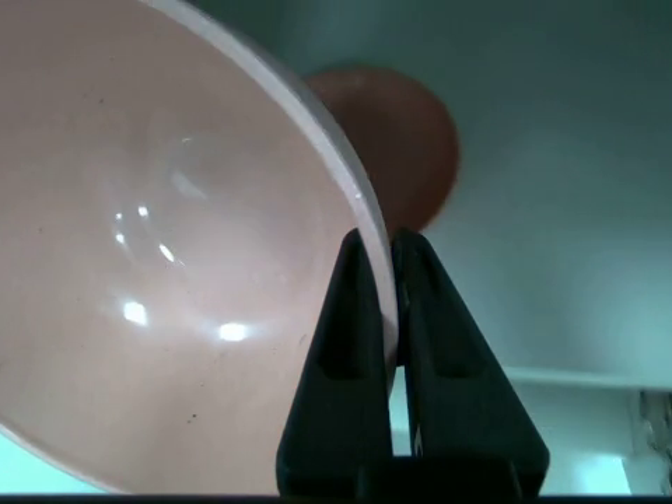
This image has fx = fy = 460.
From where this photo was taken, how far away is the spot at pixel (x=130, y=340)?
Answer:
Approx. 16.5 centimetres
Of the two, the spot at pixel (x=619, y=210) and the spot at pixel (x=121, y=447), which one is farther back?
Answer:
The spot at pixel (x=619, y=210)
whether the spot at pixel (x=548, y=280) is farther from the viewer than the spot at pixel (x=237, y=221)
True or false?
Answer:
True
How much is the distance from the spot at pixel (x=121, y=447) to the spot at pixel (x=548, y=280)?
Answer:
Approx. 19.0 centimetres
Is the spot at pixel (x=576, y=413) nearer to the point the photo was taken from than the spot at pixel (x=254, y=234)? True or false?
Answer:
False
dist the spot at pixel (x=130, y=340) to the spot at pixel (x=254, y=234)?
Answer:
Approx. 6.1 centimetres
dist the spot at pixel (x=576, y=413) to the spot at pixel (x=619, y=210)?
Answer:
Approx. 27.8 centimetres
